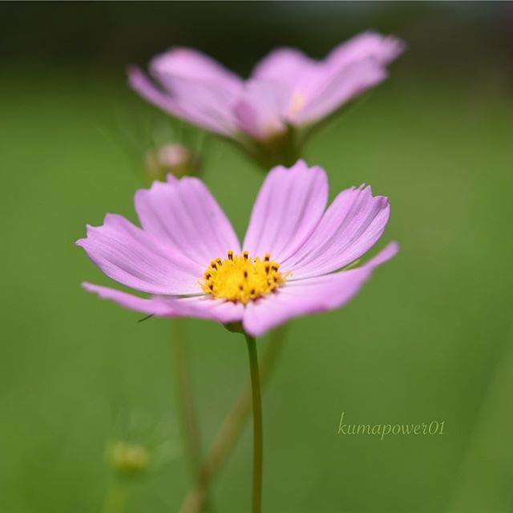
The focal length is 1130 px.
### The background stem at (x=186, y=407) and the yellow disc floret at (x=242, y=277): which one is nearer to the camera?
yellow disc floret

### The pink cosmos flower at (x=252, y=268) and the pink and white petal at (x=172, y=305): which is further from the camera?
pink cosmos flower

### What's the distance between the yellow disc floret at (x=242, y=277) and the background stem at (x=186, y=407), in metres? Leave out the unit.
0.060

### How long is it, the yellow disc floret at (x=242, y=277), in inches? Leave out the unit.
0.8

